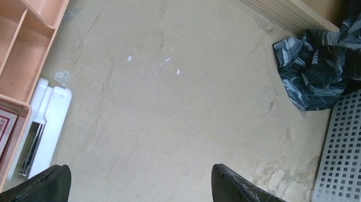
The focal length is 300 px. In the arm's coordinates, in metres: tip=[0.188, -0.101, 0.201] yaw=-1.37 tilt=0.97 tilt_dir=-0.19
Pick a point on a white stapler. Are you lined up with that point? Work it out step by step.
White stapler: pixel (42, 132)
Going straight down, the gripper lands at: (58, 150)
Error right in the picture ≈ -0.022 m
Error up in the picture ≈ 0.019 m
Picture right, in the arm's axes = (cos(yaw), sin(yaw)) = (cos(-1.37), sin(-1.37)) = (0.199, -0.980)
Picture up, in the arm's axes = (-sin(yaw), cos(yaw)) = (0.980, 0.199)
Move = error right × picture right + error up × picture up = -0.022 × (0.199, -0.980) + 0.019 × (0.980, 0.199) = (0.014, 0.025) m
Target = tip + move = (0.188, -0.101) + (0.014, 0.025) = (0.202, -0.076) m
Length of the move = √(0.014² + 0.025²) = 0.029 m
Lined up (within 0.02 m)? 0.029 ≥ 0.02, so no
